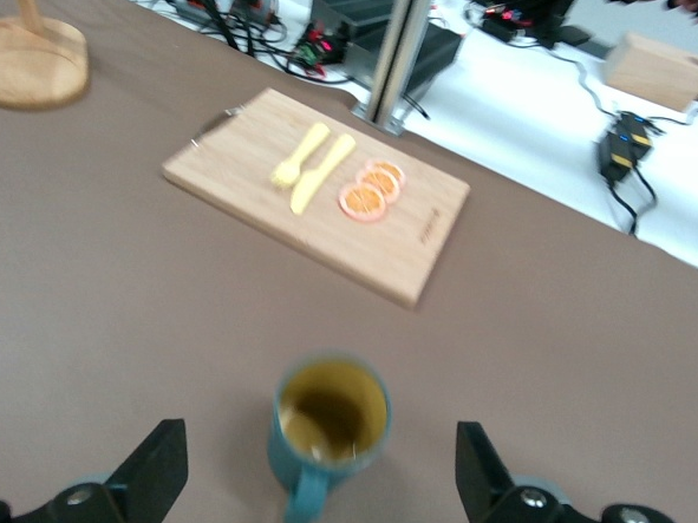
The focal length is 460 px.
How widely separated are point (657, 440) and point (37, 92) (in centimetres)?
82.2

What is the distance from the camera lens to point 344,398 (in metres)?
0.359

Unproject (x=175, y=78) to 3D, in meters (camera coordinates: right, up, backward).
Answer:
(-0.256, 0.269, -0.678)

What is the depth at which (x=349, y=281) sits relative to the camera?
506 mm

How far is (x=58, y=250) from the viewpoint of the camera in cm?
44.8

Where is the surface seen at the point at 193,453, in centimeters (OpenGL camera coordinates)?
(-12.4, -15.3, -35.7)

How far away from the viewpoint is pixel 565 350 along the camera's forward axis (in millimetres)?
514

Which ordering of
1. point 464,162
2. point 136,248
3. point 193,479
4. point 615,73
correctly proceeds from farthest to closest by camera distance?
point 615,73 > point 464,162 > point 136,248 > point 193,479

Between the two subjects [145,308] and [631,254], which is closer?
[145,308]

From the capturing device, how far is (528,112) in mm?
889

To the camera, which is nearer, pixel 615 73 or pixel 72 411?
pixel 72 411

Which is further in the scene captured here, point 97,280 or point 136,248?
point 136,248

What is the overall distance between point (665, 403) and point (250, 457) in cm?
45.0

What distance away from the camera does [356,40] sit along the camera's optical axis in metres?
0.784

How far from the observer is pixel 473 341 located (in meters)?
0.491

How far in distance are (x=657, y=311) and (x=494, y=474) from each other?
0.600 metres

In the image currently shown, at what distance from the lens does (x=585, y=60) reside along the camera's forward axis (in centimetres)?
114.8

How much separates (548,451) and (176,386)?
348 millimetres

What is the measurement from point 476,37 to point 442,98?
352mm

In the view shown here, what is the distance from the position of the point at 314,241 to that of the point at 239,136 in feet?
0.640

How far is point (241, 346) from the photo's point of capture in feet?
1.401

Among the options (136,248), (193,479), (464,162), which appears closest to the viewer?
(193,479)

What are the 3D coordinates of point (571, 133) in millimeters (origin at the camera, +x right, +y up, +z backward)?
(422, 242, -872)
